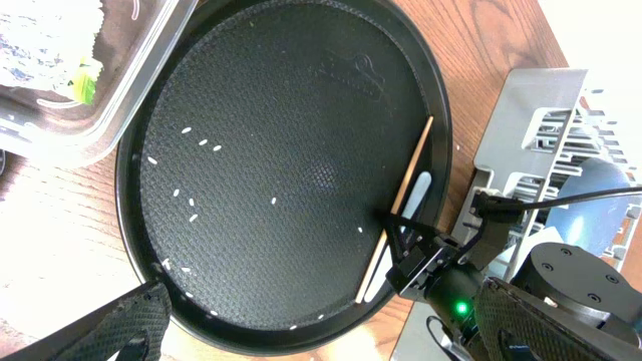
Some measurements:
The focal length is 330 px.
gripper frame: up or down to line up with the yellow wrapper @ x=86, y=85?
up
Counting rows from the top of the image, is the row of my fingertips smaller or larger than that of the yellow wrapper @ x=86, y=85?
larger
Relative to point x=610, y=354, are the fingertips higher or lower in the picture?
higher
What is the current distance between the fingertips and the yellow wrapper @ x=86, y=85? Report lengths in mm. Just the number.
184
